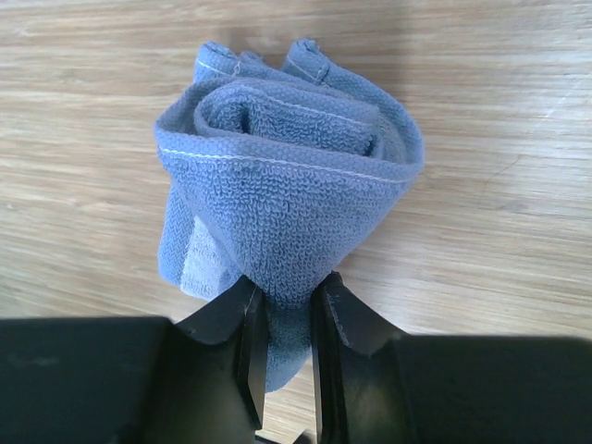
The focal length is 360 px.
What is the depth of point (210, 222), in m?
0.106
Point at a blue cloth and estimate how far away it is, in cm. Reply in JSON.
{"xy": [289, 161], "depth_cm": 9.0}
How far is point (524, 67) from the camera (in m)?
0.110
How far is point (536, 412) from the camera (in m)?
0.030
